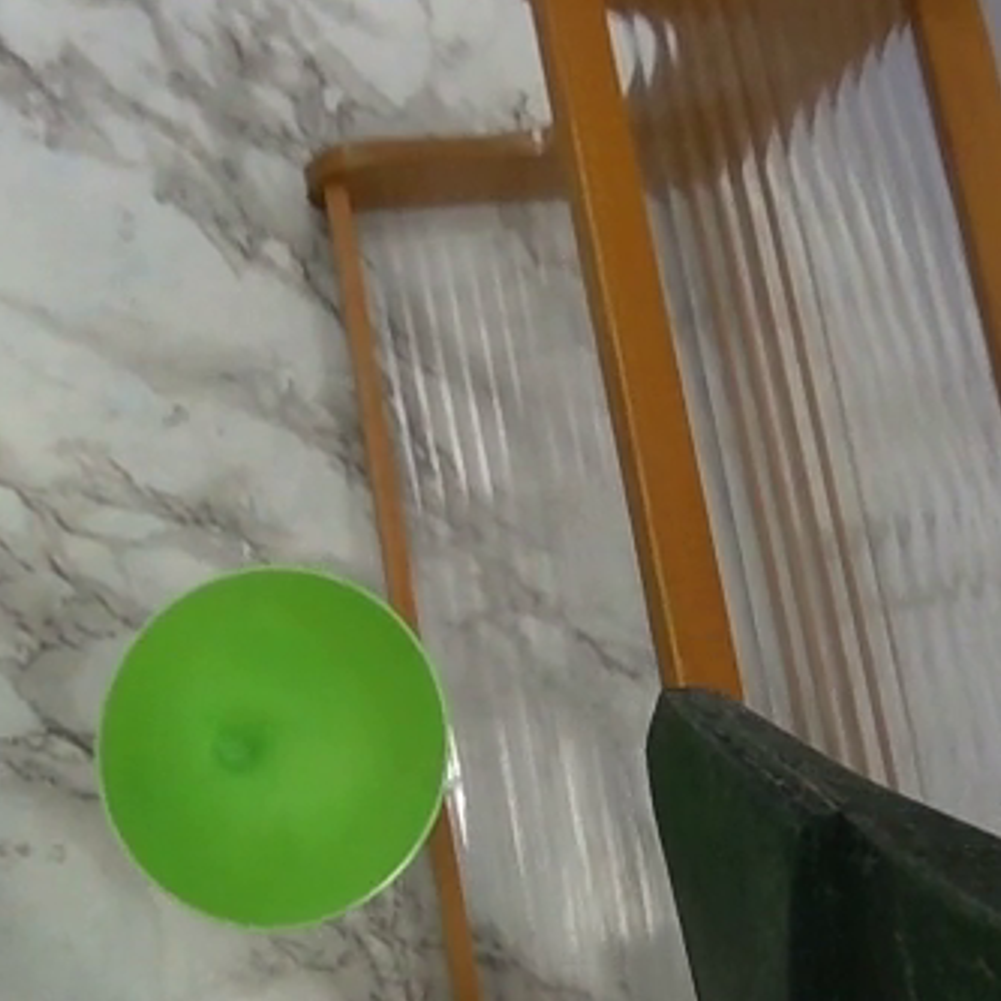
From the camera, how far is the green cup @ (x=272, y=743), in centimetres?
about 35.9 cm
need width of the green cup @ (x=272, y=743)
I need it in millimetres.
about 82 mm
